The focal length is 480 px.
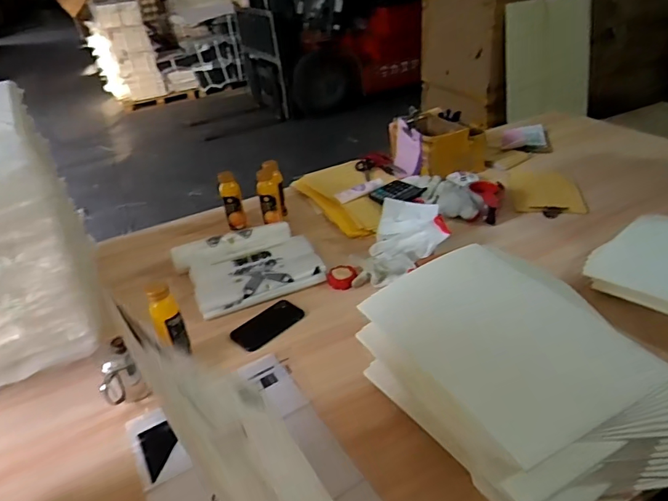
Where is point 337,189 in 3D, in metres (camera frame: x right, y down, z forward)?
(0.009, -0.168, 1.329)

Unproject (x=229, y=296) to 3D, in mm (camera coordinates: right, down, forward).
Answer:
(-224, 100, 1031)

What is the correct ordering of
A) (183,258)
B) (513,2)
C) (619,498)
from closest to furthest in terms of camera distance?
1. (619,498)
2. (183,258)
3. (513,2)

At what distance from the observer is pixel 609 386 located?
639 millimetres

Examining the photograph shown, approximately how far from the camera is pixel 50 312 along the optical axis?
86.4 centimetres

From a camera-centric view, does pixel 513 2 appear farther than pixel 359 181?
Yes

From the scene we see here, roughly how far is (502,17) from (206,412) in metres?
2.368

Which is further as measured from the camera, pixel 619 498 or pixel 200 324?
pixel 200 324

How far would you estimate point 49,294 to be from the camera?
0.842m

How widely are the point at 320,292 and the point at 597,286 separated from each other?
59.2 centimetres

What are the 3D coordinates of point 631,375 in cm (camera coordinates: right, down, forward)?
(38.3, 16.0, 61.5)

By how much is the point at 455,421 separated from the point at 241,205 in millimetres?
816

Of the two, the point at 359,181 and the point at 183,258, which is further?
the point at 359,181

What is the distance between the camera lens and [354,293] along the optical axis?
1.064 metres

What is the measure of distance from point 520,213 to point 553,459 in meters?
0.761

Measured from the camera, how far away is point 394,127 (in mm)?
1460

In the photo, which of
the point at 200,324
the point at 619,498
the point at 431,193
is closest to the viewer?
the point at 619,498

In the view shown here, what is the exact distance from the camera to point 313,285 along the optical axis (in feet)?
3.462

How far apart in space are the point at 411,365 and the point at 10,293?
0.684 metres

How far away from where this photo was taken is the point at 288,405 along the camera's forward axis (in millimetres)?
827

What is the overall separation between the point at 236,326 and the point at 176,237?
41.6 centimetres

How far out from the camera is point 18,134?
74.0cm

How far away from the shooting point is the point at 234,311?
100.4 centimetres
